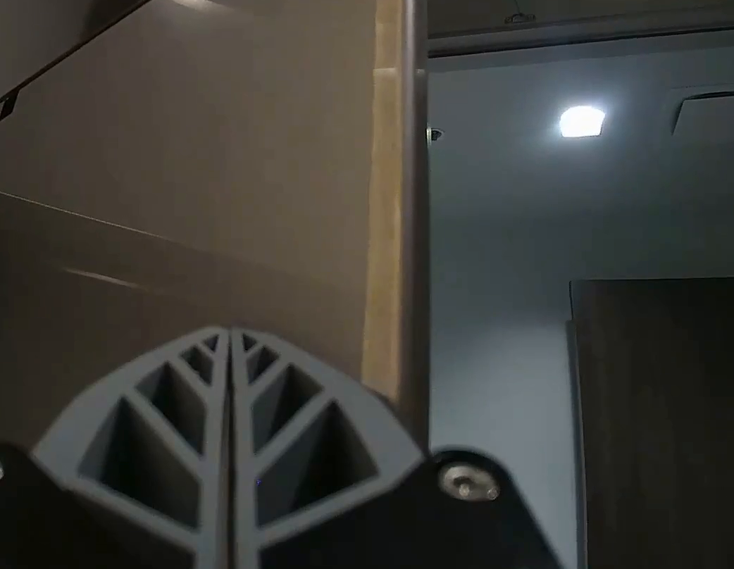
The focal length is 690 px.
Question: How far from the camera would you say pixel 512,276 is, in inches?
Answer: About 117.9 in from the camera.

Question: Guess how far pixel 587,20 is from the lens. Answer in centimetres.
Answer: Maybe 149.4 cm.

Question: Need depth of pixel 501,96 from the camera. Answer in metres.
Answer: Roughly 2.203 m.

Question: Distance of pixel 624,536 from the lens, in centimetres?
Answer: 247.5 cm from the camera.

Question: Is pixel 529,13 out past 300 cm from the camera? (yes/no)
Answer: No.

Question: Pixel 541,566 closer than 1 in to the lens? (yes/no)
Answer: No.

